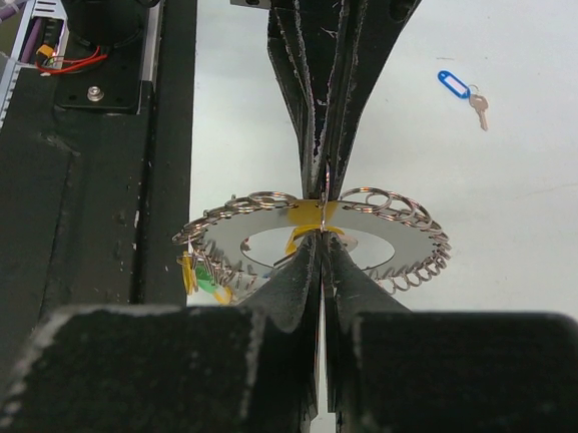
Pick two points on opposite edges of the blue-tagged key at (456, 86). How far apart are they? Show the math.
True size ≈ 5.0 cm
Opposite edges: (439, 71), (468, 97)
Size in the image = sqrt((468 - 439)^2 + (97 - 71)^2) = 39 px
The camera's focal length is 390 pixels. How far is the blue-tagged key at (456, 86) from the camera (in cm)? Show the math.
Distance = focal length * true size / size in the image = 390 * 5.0 / 39 = 50.0 cm
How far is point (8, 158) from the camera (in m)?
0.325
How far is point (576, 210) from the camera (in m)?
0.452
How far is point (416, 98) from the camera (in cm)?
47.3
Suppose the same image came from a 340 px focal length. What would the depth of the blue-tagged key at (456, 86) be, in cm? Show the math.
Distance = focal length * true size / size in the image = 340 * 5.0 / 39 = 43.6 cm
